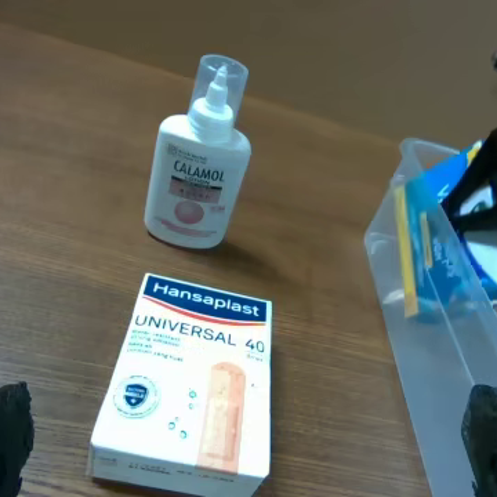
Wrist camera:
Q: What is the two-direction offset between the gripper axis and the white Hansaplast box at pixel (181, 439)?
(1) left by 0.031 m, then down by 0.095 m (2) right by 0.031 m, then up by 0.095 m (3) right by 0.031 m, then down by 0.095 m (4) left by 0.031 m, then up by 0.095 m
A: (1) left by 0.031 m, then down by 0.095 m
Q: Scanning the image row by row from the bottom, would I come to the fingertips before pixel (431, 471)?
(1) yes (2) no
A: (2) no
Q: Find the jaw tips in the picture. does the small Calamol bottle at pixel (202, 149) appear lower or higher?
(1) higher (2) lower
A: (1) higher
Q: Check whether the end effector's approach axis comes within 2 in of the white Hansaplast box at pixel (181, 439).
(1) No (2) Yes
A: (1) No
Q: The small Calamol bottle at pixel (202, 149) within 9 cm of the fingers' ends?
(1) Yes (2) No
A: (2) No
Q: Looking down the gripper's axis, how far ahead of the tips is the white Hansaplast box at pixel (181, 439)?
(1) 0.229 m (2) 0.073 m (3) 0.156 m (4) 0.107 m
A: (2) 0.073 m
